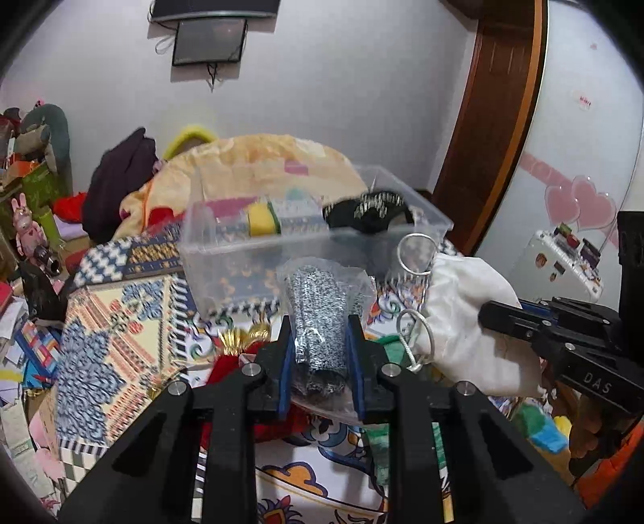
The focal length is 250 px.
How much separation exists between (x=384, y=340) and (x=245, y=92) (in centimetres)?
155.8

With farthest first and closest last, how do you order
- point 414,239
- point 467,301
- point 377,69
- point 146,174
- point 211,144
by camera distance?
point 377,69 > point 211,144 > point 146,174 > point 414,239 > point 467,301

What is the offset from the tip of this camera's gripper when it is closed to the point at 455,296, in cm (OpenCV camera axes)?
(8.7, -1.1, 1.4)

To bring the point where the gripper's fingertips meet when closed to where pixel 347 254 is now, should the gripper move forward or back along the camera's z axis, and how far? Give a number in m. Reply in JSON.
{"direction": "forward", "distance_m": 0.078}

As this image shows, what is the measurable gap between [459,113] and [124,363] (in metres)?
2.616

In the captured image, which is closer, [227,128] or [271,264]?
[271,264]

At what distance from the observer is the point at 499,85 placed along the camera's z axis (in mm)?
1269

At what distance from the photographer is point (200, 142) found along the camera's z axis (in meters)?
1.261

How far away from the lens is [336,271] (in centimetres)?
13.8

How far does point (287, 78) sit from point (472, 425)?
168.3 centimetres

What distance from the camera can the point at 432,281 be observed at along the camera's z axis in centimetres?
15.6

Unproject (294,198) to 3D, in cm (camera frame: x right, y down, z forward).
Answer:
(-3.8, -8.4, 32.7)

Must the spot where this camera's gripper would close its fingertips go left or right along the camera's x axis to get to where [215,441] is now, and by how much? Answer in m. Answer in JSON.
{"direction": "left", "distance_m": 0.027}

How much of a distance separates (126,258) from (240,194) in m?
0.169

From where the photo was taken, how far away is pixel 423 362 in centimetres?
13.2

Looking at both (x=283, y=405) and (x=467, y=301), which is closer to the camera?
(x=283, y=405)

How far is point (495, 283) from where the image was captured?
0.138 meters

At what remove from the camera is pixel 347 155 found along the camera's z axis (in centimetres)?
178.5

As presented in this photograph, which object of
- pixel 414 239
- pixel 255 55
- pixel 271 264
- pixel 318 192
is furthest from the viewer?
pixel 255 55

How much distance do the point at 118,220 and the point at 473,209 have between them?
2.387m

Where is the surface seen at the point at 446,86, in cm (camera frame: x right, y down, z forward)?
(112.9, -158.1, 162.3)

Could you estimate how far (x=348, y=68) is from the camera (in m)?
1.301

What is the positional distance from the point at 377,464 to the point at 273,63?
1.690 meters

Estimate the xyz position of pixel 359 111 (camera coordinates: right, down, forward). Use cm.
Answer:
(27.0, -108.9, 156.1)

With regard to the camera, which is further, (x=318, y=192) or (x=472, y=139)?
(x=472, y=139)

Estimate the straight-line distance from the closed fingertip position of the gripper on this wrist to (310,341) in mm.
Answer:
28

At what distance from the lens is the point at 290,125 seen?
1458mm
